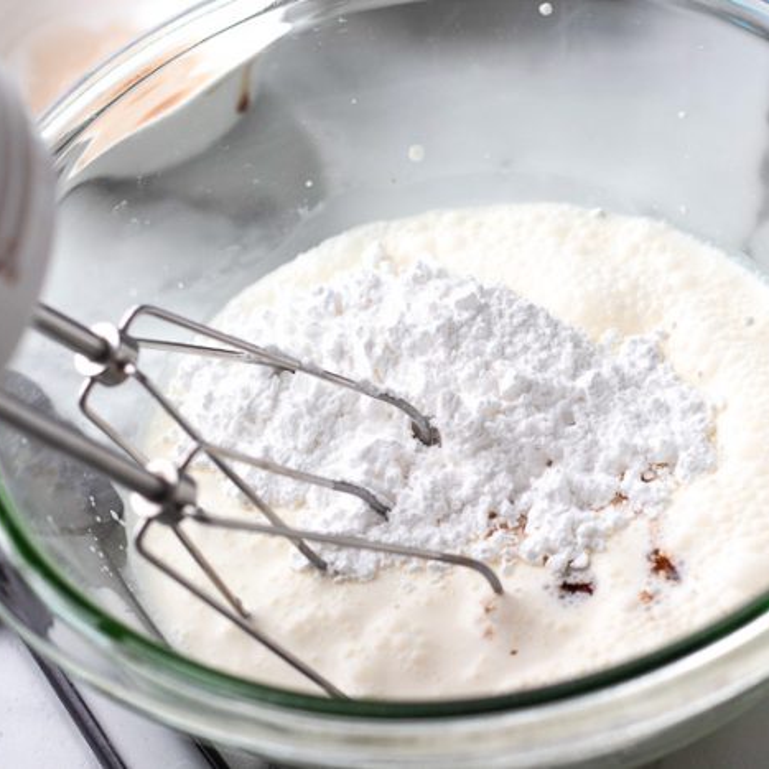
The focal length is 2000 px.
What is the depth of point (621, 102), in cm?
50.8
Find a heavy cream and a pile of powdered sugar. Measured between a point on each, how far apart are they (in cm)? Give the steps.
Heavy cream: at (634, 540), depth: about 42.8 cm
Pile of powdered sugar: at (483, 399), depth: about 44.0 cm
Difference in the image plane: about 4.4 cm
Depth difference = 44.0 - 42.8 = 1.2 cm
Total distance = sqrt(difference in the image plane^2 + depth difference^2) = sqrt(4.4^2 + 1.2^2) = 4.6 cm
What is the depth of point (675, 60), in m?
0.496
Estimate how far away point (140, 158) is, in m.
0.490
